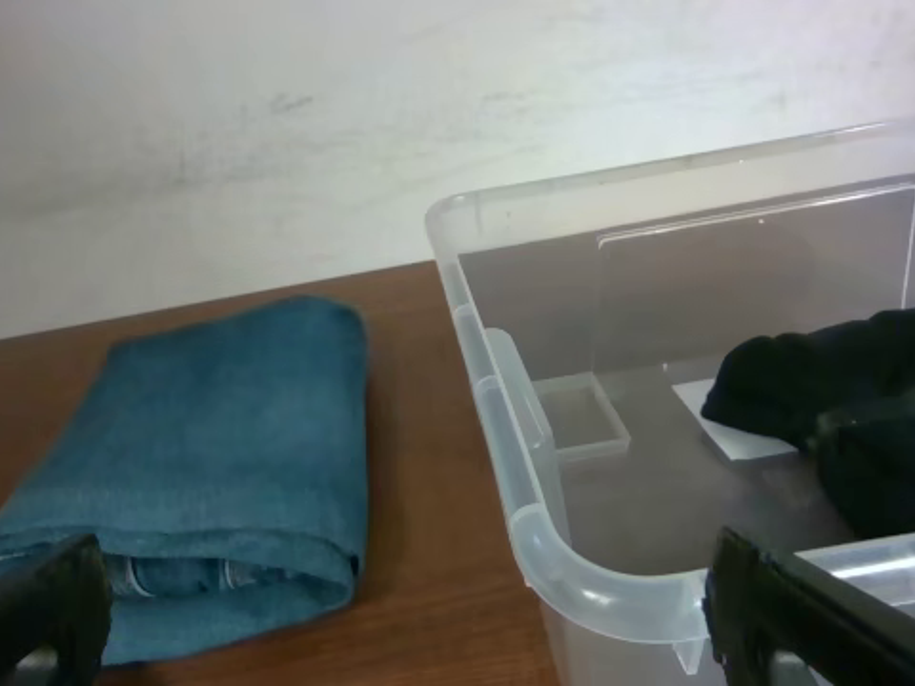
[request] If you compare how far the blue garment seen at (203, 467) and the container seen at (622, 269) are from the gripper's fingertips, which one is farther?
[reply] The container.
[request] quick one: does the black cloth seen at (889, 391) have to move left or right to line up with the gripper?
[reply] Left.
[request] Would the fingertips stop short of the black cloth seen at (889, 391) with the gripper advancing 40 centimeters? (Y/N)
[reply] N.
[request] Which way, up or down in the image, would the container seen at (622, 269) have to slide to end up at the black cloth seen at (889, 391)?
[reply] Down.
